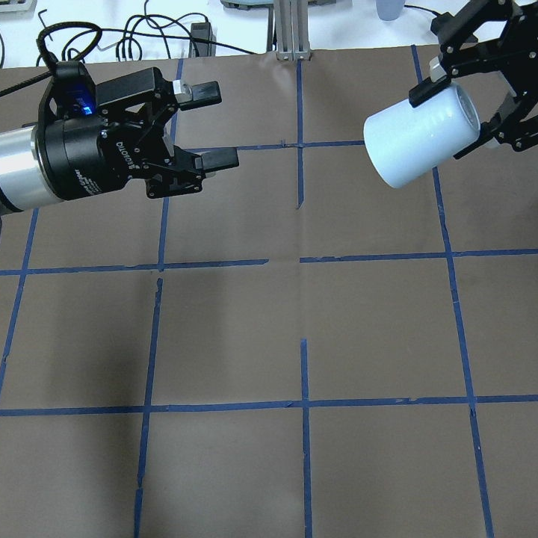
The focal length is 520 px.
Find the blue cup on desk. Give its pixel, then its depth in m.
(387, 10), 1.177 m
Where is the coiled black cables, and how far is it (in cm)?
(193, 28), 121.3 cm
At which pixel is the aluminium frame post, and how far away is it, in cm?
(291, 16), 97.1 cm
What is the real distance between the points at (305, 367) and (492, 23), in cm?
54.8
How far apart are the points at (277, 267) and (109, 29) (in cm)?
79.6
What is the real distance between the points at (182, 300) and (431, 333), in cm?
40.6
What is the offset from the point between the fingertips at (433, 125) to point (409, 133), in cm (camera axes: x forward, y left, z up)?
-2.4, 2.8, -1.3
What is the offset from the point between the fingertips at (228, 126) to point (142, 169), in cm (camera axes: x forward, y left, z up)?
0.1, 8.4, -4.2
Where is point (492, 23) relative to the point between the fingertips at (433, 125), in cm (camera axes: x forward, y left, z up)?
-8.3, -2.1, 5.4
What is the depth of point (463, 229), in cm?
89.6
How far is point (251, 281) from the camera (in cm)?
87.1
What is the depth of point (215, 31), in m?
1.221
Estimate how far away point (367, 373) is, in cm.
79.8
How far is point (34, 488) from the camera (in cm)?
75.9
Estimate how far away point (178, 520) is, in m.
0.728
